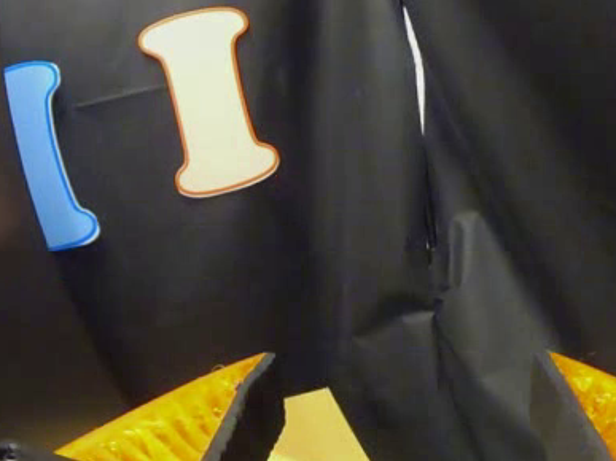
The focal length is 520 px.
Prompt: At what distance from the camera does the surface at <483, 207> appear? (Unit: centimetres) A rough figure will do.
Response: 75

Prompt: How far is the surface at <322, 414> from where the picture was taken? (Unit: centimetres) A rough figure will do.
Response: 79

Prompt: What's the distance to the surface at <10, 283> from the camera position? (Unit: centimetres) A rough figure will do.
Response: 43

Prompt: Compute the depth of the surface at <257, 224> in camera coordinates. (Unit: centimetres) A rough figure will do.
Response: 84

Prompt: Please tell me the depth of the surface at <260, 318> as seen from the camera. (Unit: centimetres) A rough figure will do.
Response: 89

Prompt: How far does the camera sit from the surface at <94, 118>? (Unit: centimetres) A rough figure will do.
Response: 71

